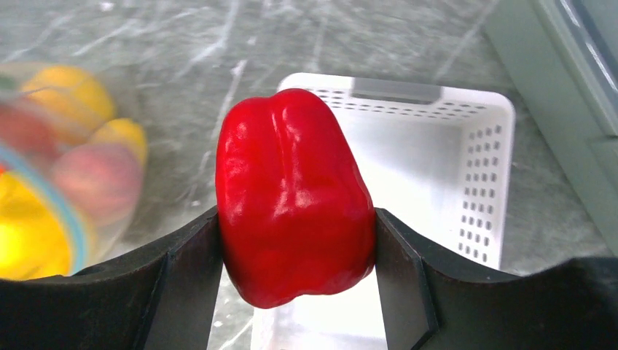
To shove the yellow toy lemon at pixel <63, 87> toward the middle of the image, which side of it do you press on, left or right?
Left.
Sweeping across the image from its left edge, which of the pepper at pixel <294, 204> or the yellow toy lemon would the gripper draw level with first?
The yellow toy lemon.
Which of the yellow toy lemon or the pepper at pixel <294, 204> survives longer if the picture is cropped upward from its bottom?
The yellow toy lemon.
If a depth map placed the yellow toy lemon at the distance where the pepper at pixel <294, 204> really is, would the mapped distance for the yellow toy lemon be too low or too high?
Too low.
